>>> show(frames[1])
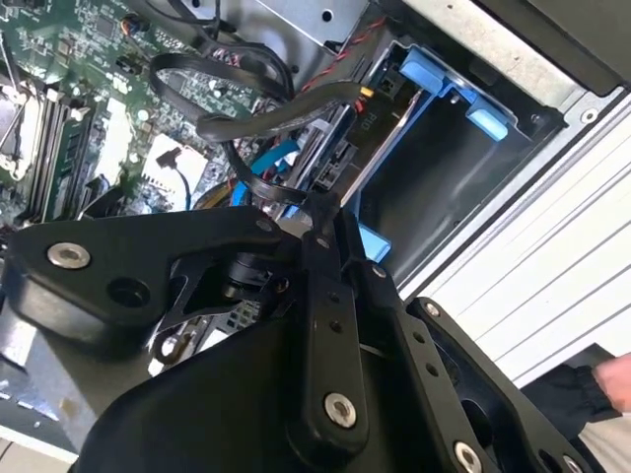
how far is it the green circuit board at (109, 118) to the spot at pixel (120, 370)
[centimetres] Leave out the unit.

30.1

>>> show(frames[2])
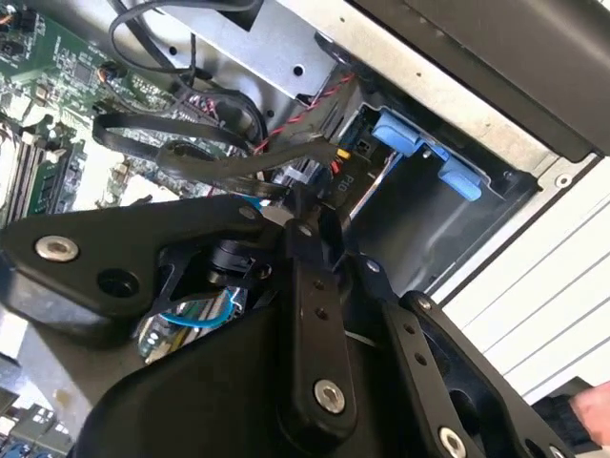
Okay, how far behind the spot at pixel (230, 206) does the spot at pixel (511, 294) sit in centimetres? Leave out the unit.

22.5

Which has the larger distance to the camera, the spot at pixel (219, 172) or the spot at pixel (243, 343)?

spot at pixel (219, 172)

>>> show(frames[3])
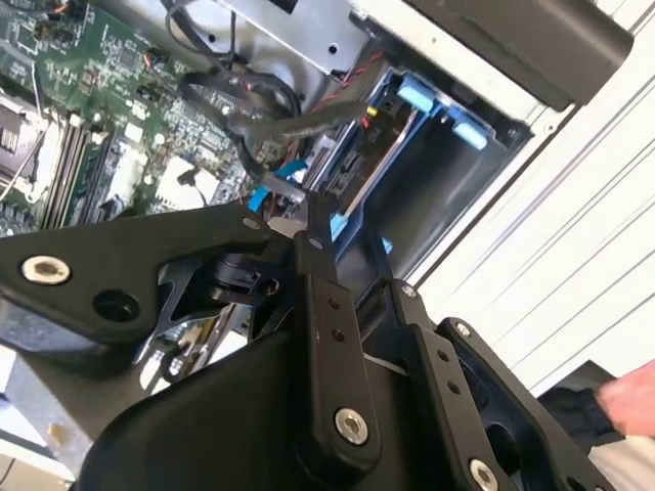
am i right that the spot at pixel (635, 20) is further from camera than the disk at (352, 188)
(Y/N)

Y

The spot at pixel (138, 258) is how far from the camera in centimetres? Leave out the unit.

7.9

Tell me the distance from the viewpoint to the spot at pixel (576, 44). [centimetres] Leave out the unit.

15.3

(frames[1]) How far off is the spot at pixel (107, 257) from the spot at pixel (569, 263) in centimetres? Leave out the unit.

37.9

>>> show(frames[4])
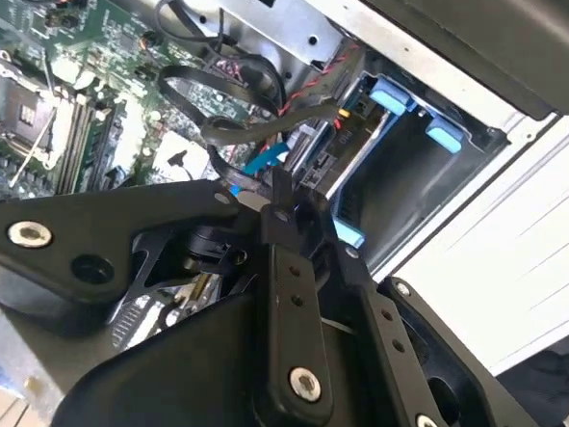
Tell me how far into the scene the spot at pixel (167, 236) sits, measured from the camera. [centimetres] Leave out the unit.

9.3

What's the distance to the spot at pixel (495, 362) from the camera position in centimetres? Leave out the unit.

44.2

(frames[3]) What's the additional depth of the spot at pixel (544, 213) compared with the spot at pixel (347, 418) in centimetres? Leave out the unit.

28.4

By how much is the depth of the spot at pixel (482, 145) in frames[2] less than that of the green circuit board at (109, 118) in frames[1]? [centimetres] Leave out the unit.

19.0

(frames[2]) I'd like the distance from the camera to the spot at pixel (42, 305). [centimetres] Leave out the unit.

6.4

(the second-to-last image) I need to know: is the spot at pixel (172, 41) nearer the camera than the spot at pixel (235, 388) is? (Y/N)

N

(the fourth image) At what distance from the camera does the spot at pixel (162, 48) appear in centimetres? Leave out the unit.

31.3

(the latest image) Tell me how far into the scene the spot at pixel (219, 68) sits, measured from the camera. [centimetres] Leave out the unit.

30.6

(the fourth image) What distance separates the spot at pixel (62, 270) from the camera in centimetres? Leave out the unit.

6.6

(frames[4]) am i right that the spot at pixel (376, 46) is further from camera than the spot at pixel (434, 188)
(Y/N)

N

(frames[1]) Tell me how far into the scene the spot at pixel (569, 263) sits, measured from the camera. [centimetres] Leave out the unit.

34.4

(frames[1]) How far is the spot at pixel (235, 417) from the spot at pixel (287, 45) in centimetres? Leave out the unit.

26.9

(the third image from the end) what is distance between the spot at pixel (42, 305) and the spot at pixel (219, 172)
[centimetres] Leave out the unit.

7.7

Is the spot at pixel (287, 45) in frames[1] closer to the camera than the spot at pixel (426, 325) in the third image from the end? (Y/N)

N

